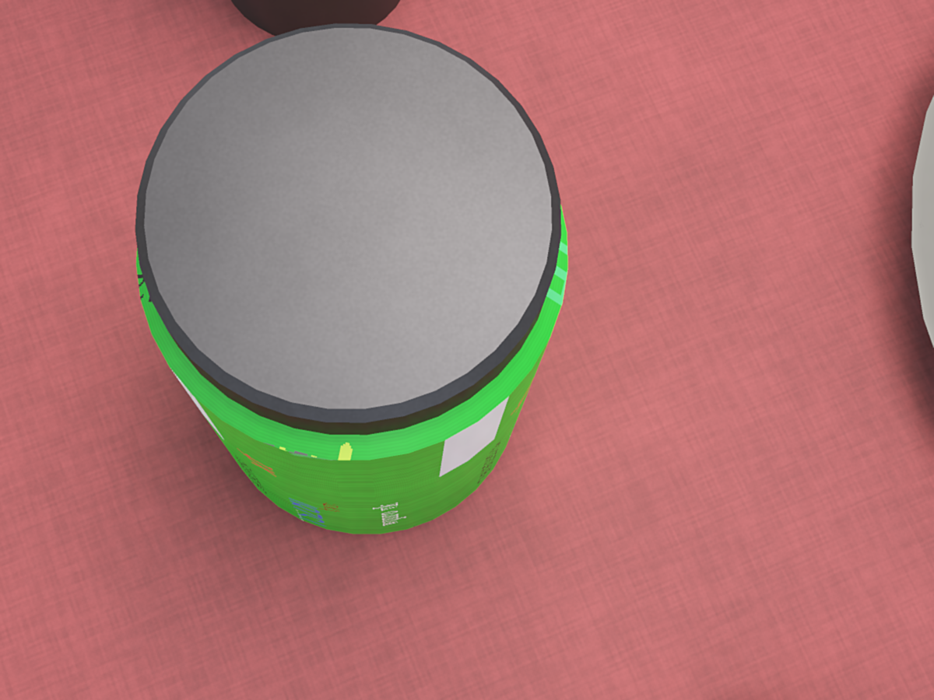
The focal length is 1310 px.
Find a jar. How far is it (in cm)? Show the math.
Pixel: (353, 268)
Edge pixels: (187, 391), (542, 141)
Apparent size = sqrt((542 - 187)**2 + (391 - 141)**2) = 434 px
Physical size ~ 8.0 cm
Distance = focal length * physical size / apparent size = 1310 * 8.0 / 434 = 24.1 cm
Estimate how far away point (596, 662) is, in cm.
35.1
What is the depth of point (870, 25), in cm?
40.5
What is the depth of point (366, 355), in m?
0.227
